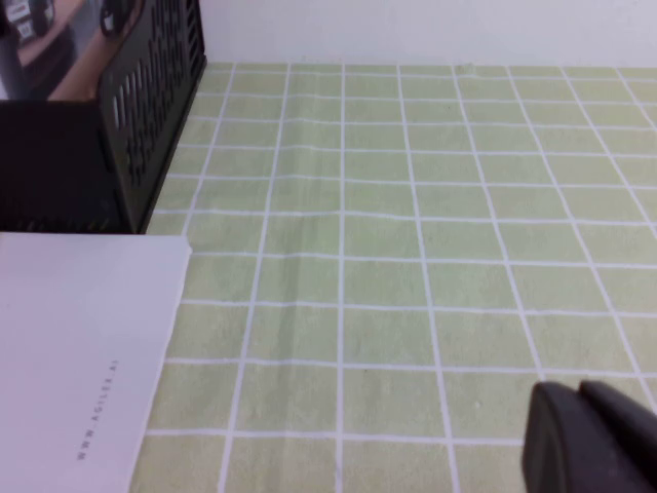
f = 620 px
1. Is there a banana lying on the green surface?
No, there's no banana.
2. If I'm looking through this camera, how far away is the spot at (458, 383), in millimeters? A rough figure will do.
296
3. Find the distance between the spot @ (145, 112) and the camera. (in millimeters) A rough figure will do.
368
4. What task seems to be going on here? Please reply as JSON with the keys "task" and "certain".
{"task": "unclear; the gripper is over a mostly empty gridded surface and isn't holding anything visible", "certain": false}
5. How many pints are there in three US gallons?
There are 24 US pints in three US gallons.
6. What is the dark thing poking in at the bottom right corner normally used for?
Gripping and picking things up, as it looks like a gripper finger.
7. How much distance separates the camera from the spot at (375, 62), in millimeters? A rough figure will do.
541
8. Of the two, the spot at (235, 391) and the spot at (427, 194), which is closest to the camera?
spot at (235, 391)
